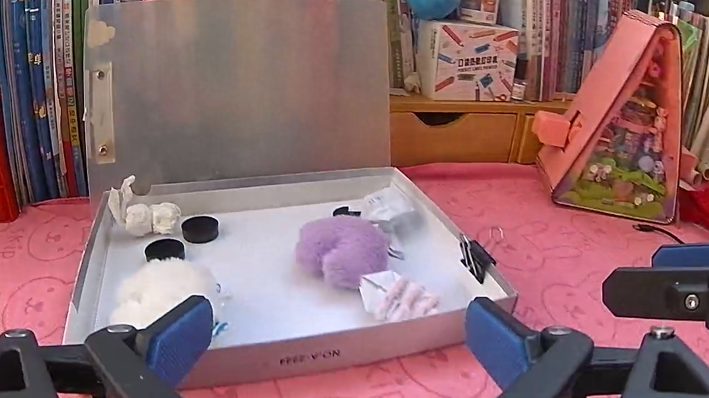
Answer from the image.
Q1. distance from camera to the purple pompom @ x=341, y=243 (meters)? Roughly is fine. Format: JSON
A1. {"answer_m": 0.36}

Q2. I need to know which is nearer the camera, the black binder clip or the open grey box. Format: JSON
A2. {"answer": "open grey box"}

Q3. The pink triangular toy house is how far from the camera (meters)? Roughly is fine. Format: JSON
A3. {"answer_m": 0.48}

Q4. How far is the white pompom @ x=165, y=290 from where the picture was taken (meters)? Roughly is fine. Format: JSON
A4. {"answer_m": 0.27}

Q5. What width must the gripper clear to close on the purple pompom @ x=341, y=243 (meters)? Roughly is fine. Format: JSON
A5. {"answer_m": 0.07}

